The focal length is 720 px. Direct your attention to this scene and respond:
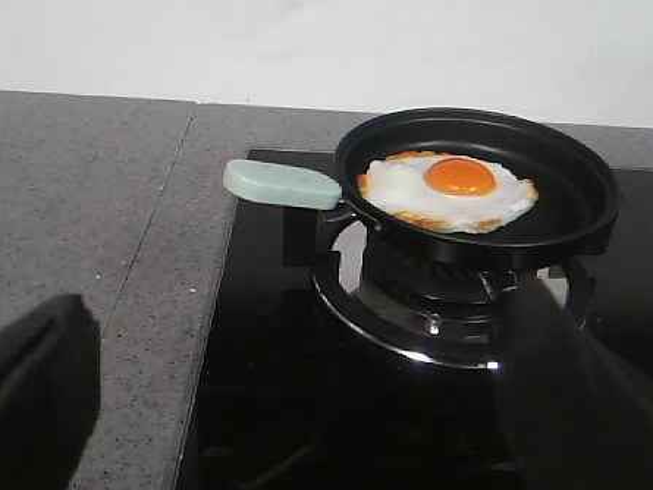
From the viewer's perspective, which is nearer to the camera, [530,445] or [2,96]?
[530,445]

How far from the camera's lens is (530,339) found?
0.109m

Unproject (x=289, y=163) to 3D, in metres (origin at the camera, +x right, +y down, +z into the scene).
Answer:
(-0.031, -0.069, 0.603)

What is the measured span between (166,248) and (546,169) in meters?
0.260

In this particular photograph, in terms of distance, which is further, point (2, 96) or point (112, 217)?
point (2, 96)

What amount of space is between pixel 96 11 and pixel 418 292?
16.60 inches

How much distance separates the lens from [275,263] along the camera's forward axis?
484 mm

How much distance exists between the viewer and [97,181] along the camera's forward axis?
0.563 meters

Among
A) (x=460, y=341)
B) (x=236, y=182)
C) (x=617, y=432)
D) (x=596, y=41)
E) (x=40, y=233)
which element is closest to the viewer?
(x=617, y=432)

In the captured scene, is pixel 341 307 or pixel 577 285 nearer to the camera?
pixel 341 307

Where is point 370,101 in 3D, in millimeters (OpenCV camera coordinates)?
(43, -141, 701)

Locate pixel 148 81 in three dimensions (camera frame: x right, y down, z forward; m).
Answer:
(-0.173, -0.159, 0.689)

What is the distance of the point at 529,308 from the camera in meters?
0.112

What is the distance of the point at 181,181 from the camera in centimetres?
57.1

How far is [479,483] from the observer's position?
1.143ft

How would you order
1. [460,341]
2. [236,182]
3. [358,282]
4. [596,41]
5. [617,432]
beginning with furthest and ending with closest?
[596,41]
[358,282]
[460,341]
[236,182]
[617,432]

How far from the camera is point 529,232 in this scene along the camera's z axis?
420 millimetres

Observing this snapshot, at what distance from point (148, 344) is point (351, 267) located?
0.438 feet

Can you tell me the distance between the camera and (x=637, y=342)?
1.438 ft

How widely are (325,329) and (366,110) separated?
332mm

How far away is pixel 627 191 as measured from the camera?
599 millimetres

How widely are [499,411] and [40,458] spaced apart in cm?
6.8

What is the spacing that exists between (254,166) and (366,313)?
0.393 feet
